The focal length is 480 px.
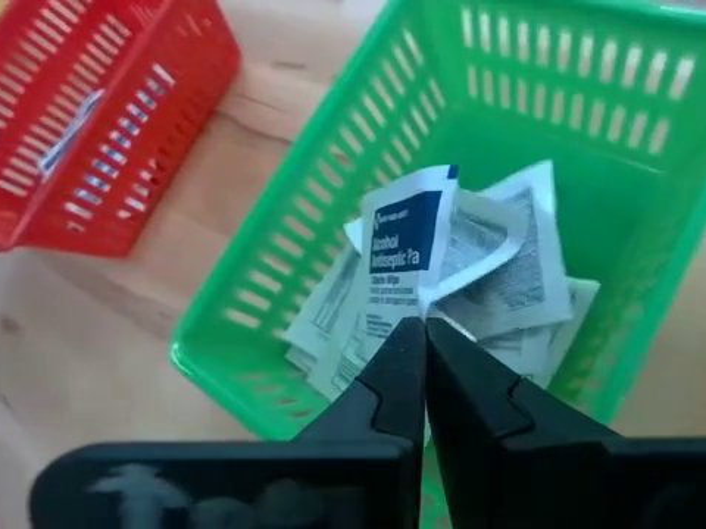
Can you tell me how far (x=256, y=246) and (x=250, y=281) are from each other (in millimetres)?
12

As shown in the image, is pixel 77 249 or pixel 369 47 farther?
pixel 77 249

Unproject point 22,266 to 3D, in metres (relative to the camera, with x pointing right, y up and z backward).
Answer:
(-0.180, -0.001, -0.274)

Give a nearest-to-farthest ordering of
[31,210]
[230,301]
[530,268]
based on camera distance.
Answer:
1. [530,268]
2. [230,301]
3. [31,210]

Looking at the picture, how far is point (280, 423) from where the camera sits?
0.418ft

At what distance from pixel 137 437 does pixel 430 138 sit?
0.18 meters

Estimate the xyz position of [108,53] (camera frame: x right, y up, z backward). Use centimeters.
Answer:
(-14.4, 12.4, -29.1)

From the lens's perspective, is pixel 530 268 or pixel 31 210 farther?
pixel 31 210

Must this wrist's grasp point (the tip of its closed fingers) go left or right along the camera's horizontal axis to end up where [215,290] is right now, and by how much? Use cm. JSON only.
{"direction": "left", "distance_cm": 5.9}

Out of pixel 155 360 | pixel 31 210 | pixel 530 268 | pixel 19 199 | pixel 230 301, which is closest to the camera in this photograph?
pixel 530 268

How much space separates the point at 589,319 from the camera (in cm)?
15.2

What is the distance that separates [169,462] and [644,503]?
36 millimetres

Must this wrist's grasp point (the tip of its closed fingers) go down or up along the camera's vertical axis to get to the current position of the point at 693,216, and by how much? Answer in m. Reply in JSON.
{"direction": "up", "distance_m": 0.029}

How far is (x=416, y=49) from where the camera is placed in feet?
0.56

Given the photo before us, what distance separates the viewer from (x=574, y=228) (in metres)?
0.17

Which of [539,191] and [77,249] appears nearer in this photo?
[539,191]

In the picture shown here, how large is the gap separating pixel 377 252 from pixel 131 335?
0.16 metres

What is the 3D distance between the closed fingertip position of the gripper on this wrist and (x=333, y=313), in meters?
0.07

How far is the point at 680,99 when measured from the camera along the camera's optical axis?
13.5 cm

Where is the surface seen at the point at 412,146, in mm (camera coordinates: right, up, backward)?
(24, 47, -188)

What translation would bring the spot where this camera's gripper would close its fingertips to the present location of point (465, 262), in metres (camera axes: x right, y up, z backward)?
(0.015, 0.019, -0.031)

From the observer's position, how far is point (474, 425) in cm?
7.2

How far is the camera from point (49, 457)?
223 mm

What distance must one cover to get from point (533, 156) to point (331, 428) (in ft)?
0.50

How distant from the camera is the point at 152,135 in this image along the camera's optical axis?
22.8 centimetres

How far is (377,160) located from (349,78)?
33 mm

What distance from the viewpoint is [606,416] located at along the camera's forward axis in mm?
97
